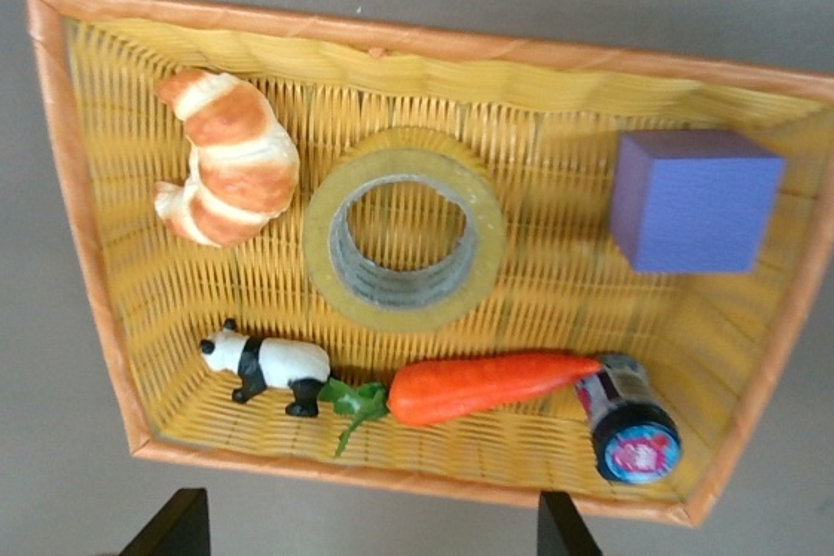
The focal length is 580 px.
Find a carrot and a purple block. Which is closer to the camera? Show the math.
Carrot: at (431, 391), depth ≈ 38.7 cm
Purple block: at (693, 194), depth ≈ 27.8 cm
Compare the depths: 27.8 < 38.7
Answer: purple block
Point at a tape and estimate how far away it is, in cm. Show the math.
Pixel: (390, 301)
Opposite edges: (337, 165), (476, 303)
Span in the image = sqrt((476 - 337)^2 + (303 - 165)^2) = 196 px
True span ≈ 11.0 cm
Distance = focal length * true span / span in the image = 580 * 11.0 / 196 = 32.6 cm
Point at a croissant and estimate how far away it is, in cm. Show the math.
Pixel: (241, 183)
Opposite edges: (226, 73), (226, 246)
Span in the image = 246 - 73 = 173 px
True span ≈ 9.3 cm
Distance = focal length * true span / span in the image = 580 * 9.3 / 173 = 31.2 cm
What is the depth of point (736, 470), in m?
0.451
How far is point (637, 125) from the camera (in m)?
0.327
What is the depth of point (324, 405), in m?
0.411
